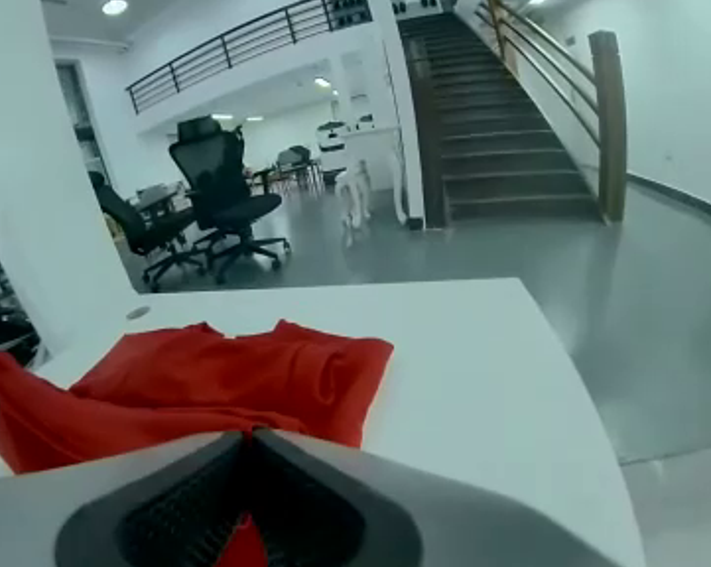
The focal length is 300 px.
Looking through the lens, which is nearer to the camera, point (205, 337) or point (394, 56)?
point (205, 337)

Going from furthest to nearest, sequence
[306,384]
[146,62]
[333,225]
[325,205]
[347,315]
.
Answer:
[146,62], [325,205], [333,225], [347,315], [306,384]

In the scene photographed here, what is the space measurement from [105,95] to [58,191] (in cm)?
701.8

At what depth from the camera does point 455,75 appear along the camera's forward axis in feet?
10.743

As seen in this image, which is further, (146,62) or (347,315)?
(146,62)

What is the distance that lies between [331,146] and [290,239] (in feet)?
10.255

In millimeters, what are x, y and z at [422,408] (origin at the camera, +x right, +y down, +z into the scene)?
(70, 121, 293)

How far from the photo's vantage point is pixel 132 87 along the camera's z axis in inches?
185.44

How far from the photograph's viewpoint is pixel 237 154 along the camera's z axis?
2045mm

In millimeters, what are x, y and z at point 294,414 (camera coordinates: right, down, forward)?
(-52, 123, 263)

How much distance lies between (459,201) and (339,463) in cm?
247.4

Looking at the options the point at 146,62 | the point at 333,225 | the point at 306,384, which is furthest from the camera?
the point at 146,62

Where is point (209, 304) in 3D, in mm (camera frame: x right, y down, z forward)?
(-279, 42, 530)

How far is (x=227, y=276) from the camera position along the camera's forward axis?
197.6 cm

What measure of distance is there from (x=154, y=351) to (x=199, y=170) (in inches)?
77.63

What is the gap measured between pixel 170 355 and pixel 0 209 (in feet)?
1.874

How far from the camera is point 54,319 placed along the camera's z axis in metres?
0.461

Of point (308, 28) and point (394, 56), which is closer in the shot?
point (394, 56)

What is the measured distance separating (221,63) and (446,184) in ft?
17.674

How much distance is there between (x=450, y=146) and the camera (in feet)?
8.794

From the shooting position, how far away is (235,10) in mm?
4329

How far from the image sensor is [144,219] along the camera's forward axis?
193.1cm

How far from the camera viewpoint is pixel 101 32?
3560mm
